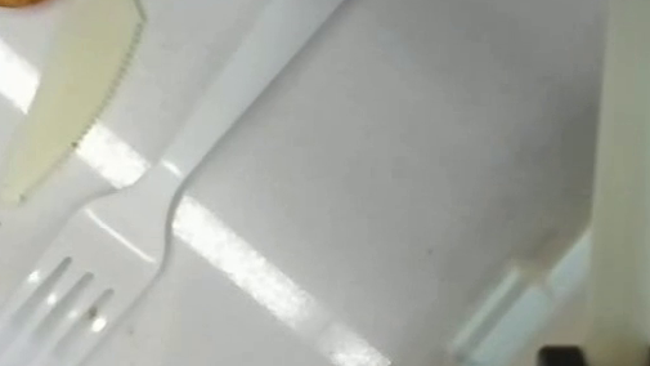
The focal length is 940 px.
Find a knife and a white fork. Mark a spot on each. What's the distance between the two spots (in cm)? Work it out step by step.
Knife: at (81, 70), depth ~ 24.3 cm
White fork: at (223, 102), depth ~ 24.8 cm
Offset across the image ~ 3.6 cm
Depth offset = 24.8 - 24.3 = 0.5 cm
Straight-line distance = sqrt(offset across the image**2 + depth offset**2) = sqrt(3.6**2 + 0.5**2) = 3.6 cm
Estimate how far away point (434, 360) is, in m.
0.270
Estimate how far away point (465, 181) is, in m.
0.257
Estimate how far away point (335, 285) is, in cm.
26.2
